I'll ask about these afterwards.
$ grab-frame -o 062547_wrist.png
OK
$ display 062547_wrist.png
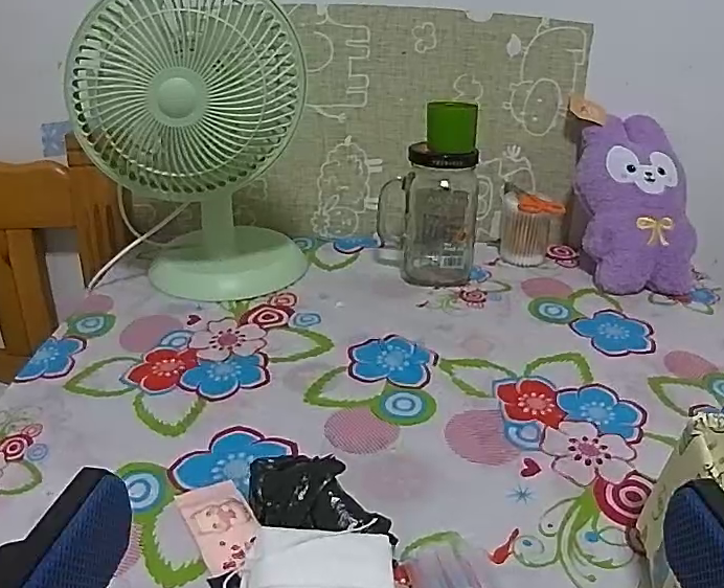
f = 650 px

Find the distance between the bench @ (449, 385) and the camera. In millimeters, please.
502
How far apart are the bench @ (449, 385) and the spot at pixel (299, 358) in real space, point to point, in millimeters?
128
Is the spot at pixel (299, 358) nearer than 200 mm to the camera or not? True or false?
False.
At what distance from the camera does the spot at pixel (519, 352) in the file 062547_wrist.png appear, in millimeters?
549
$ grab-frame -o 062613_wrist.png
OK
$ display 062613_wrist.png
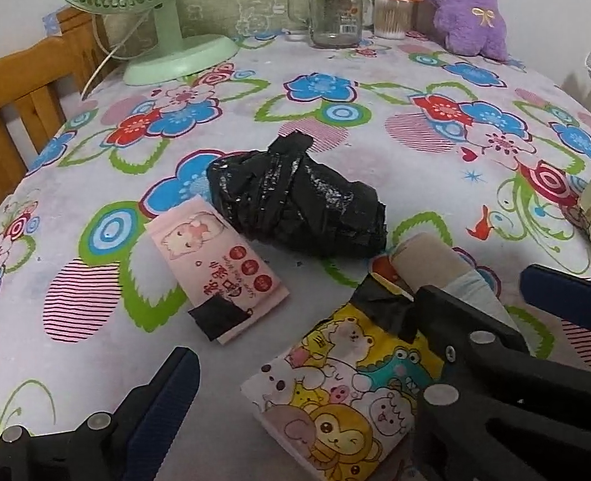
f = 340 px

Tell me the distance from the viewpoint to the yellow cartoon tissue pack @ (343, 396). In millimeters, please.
102
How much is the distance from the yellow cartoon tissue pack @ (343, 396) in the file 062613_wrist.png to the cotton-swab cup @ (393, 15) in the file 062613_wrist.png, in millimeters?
551
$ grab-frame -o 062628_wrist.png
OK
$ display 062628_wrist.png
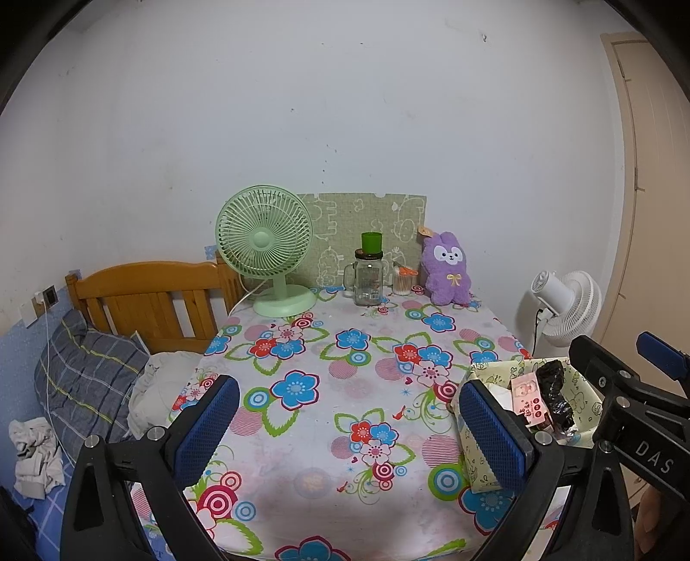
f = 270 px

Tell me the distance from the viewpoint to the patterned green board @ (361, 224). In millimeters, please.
749
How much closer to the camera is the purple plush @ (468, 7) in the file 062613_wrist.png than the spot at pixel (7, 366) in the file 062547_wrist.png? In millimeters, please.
461
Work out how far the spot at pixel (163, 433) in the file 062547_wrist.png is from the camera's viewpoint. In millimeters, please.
438
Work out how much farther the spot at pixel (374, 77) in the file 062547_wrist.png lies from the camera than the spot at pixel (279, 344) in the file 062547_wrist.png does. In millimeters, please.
165
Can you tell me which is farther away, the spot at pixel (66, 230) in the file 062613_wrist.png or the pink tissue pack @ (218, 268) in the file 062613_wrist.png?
spot at pixel (66, 230) in the file 062613_wrist.png
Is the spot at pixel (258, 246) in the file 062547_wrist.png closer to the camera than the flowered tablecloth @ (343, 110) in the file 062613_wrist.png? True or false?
False.
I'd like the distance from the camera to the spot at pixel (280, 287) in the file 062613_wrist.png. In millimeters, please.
156
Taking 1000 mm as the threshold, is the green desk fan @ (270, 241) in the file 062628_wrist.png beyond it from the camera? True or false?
False.
